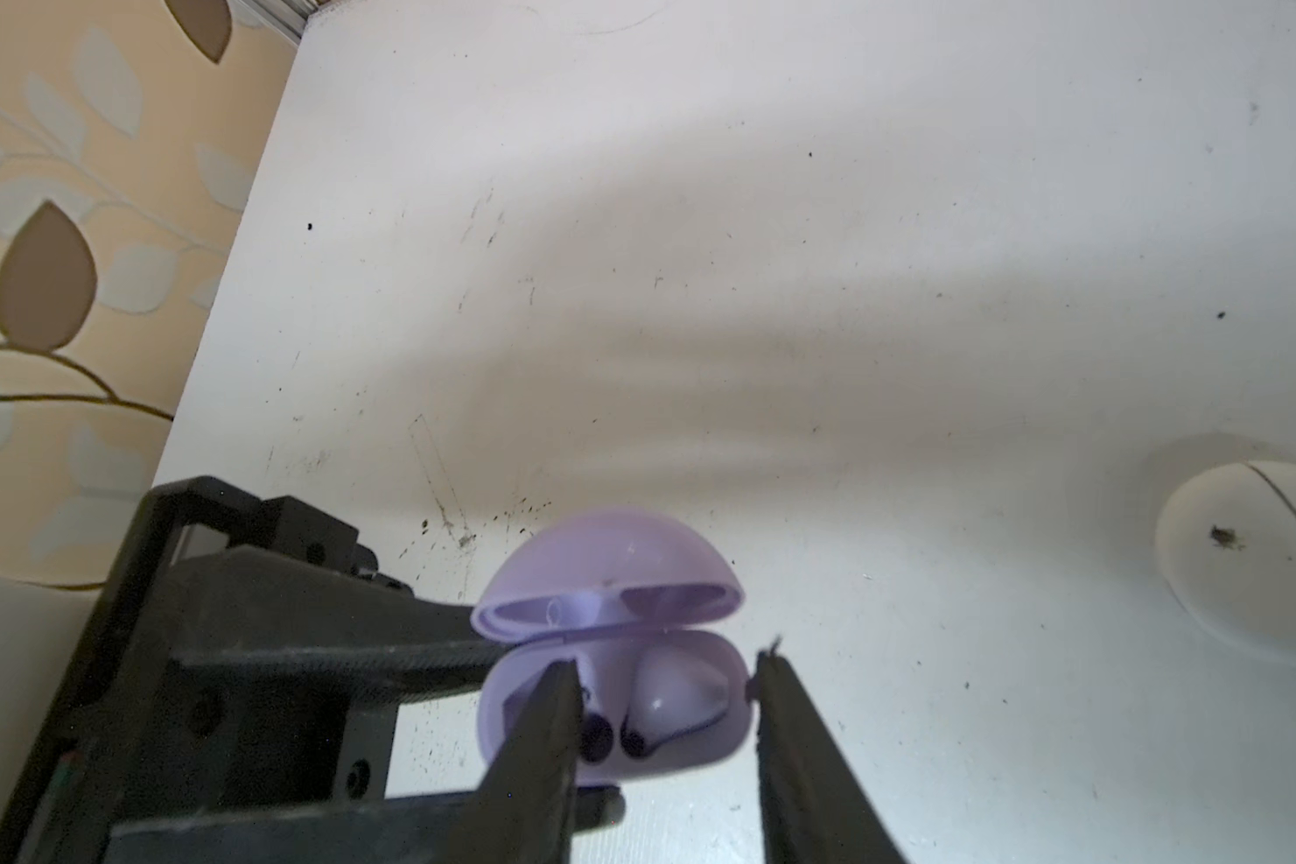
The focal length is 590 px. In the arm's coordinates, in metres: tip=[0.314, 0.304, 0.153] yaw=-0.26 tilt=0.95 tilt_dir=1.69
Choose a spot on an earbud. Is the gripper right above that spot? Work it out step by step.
Earbud: at (683, 699)
Spot straight below the gripper: (673, 688)
Gap right in the image ≈ 0.001 m
Gap up in the image ≈ -0.002 m
Image right, in the arm's axes = (cos(yaw), sin(yaw)) = (cos(-0.26), sin(-0.26)) = (0.966, -0.257)
Image up, in the arm's axes = (-sin(yaw), cos(yaw)) = (0.257, 0.966)
Move = gap right × image right + gap up × image up = 0.001 × (0.966, -0.257) + (-0.002) × (0.257, 0.966) = (0.000, -0.002) m
Goal = tip + move = (0.314, 0.304) + (0.000, -0.002) = (0.314, 0.302) m
Length of the move = √(0.000² + (-0.002)²) = 0.002 m
Lined up (within 0.02 m)? 0.002 < 0.02, so yes
